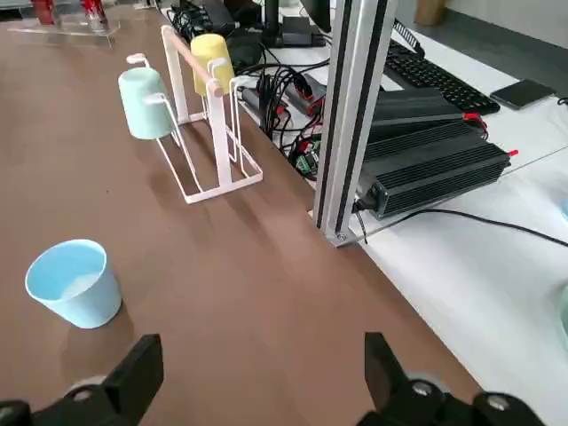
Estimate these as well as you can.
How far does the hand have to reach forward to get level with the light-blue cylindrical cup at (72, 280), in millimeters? Estimated 233 mm.
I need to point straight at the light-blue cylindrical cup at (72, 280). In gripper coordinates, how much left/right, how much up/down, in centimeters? The gripper should go 23.8 cm left and 4.8 cm down.
